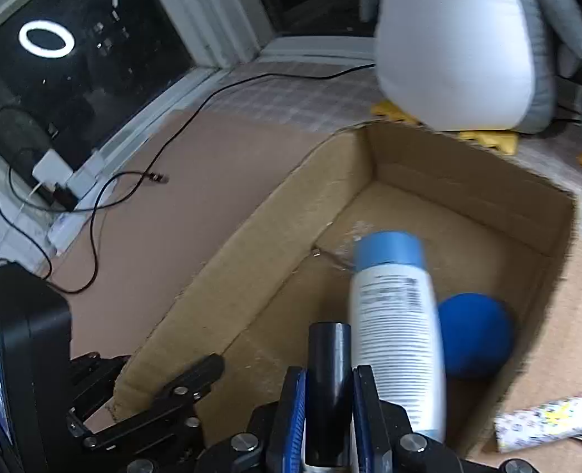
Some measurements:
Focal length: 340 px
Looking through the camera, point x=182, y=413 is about 159 millimetres away.
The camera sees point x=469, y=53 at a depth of 212 millimetres.
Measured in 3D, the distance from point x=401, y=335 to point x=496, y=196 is 119 millimetres.
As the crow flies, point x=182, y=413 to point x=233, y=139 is 320 millimetres.
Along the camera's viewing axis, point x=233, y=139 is 402 millimetres out.
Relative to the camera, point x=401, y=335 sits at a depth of 152 millimetres.
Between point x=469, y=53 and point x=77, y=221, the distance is 494 millimetres.
